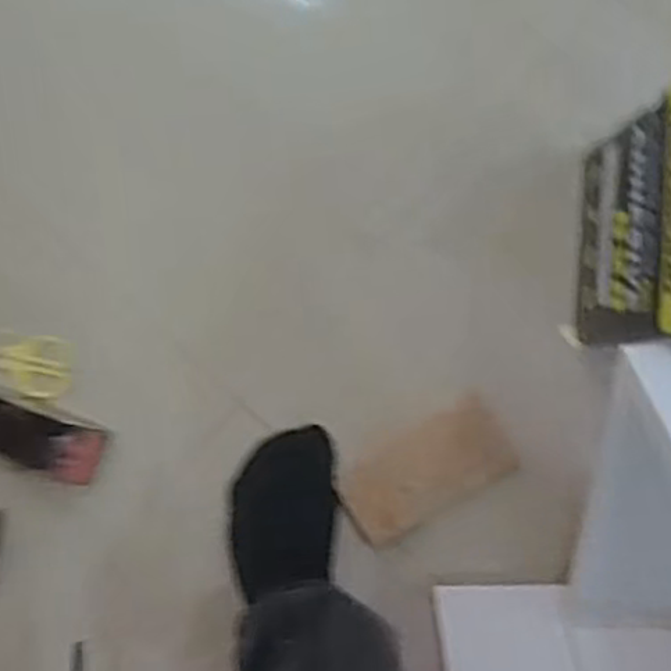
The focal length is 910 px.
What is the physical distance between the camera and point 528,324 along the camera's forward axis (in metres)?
0.761

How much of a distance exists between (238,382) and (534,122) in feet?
1.049

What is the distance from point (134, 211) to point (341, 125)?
18.8 cm

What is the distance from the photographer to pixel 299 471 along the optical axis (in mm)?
752

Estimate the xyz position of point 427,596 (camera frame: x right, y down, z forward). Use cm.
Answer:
(7.4, 21.5, 74.3)

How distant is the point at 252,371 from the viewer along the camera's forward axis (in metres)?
0.756

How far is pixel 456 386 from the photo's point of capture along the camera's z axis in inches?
29.86

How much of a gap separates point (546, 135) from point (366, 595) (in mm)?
401

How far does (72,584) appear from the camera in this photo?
74.8cm

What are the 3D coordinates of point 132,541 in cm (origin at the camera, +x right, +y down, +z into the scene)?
(-17.2, 17.4, 75.4)

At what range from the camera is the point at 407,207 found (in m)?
0.756

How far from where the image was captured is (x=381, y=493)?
2.469ft

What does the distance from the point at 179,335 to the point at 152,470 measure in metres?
0.116

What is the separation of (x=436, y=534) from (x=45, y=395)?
0.346m

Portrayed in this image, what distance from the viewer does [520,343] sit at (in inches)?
29.92

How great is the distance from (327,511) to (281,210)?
0.827ft

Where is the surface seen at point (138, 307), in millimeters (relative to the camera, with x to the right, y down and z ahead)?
(-168, -23, 767)

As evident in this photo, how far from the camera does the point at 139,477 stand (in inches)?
29.79
